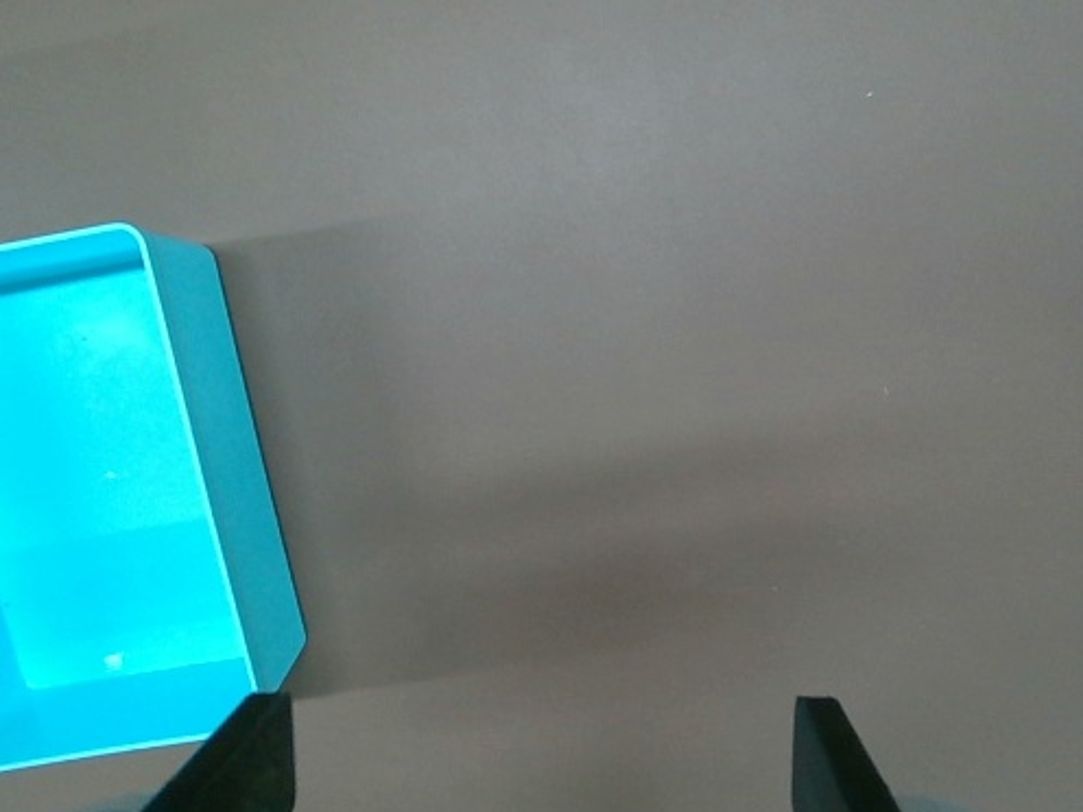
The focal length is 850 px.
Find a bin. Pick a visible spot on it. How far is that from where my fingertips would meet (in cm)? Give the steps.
Where the fingertips would meet: pixel (547, 711), depth ≈ 16.4 cm
Bin: pixel (223, 450), depth ≈ 53.0 cm
Forward = object depth − fingertip depth = 53.0 − 16.4 = 36.6 cm
Right of the fingertips ≈ -22.7 cm
Down from the fingertips ≈ -2.5 cm
Total distance = √(forward² + right² + down²) = √(36.6² + (-22.7)² + (-2.5)²) = 43.1 cm
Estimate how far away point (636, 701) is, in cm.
62.7
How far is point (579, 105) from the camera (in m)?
0.55
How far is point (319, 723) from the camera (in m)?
0.64
